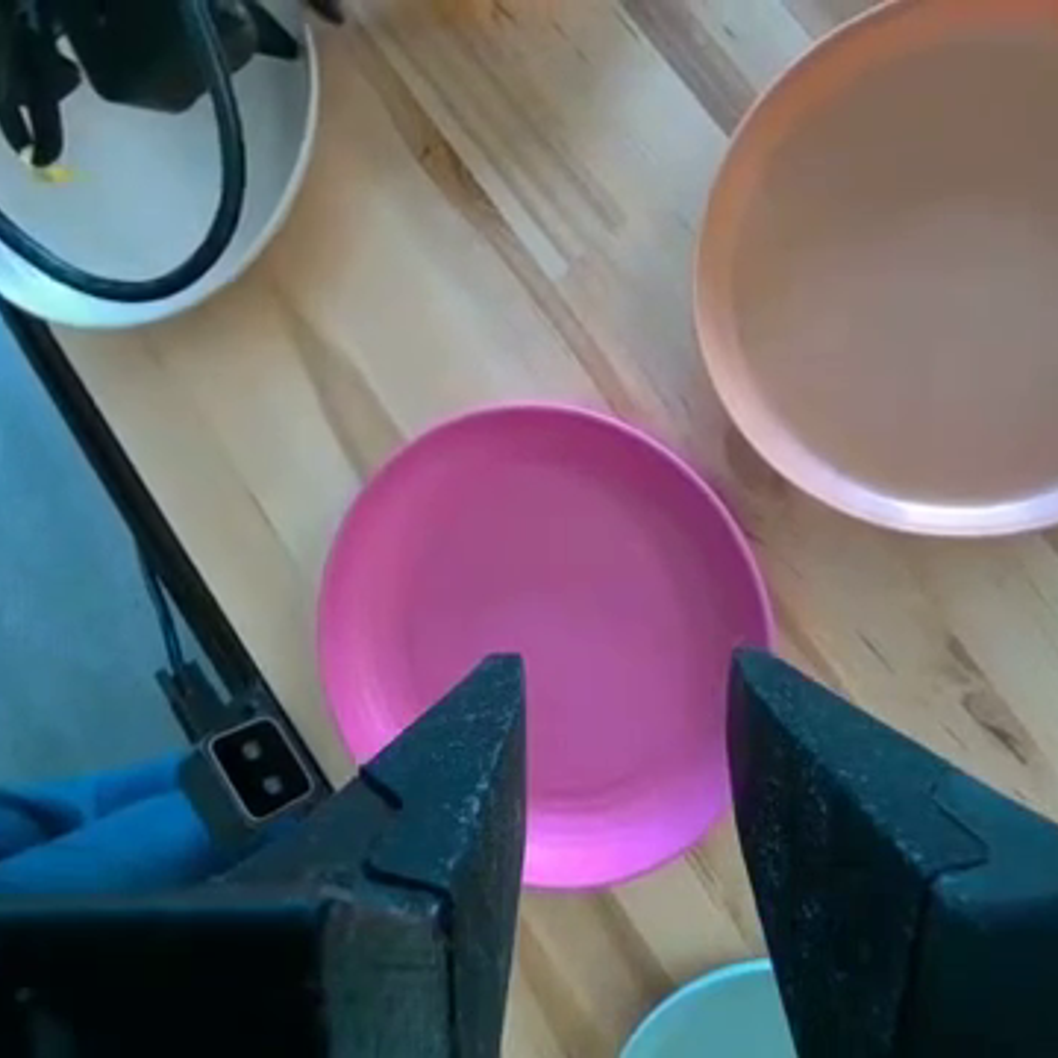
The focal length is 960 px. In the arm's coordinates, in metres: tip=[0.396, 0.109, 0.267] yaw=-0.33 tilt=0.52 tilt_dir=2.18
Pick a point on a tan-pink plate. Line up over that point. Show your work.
Tan-pink plate: pixel (1000, 248)
Where the gripper would land: (873, 542)
Error right in the picture ≈ 0.040 m
Error up in the picture ≈ 0.105 m
Picture right, in the arm's axes = (cos(yaw), sin(yaw)) = (cos(-0.33), sin(-0.33)) = (0.946, -0.324)
Picture up, in the arm's axes = (-sin(yaw), cos(yaw)) = (0.324, 0.946)
Move = error right · picture right + error up · picture up = 0.040 · (0.946, -0.324) + 0.105 · (0.324, 0.946) = (0.072, 0.086) m
Goal = tip + move = (0.396, 0.109) + (0.072, 0.086) = (0.468, 0.195) m
Length of the move = √(0.072² + 0.086²) = 0.112 m
Lined up already (within 0.02 m)? 0.112 ≥ 0.02, so no
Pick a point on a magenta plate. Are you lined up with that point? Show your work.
Magenta plate: pixel (542, 545)
Where the gripper would land: (873, 542)
Error right in the picture ≈ -0.131 m
Error up in the picture ≈ -0.005 m
Picture right, in the arm's axes = (cos(yaw), sin(yaw)) = (cos(-0.33), sin(-0.33)) = (0.946, -0.324)
Picture up, in the arm's axes = (-sin(yaw), cos(yaw)) = (0.324, 0.946)
Move = error right · picture right + error up · picture up = -0.131 · (0.946, -0.324) + (-0.005) · (0.324, 0.946) = (-0.126, 0.038) m
Goal = tip + move = (0.396, 0.109) + (-0.126, 0.038) = (0.270, 0.147) m
Length of the move = √((-0.126)² + 0.038²) = 0.132 m
Lined up (within 0.02 m)? 0.132 ≥ 0.02, so no
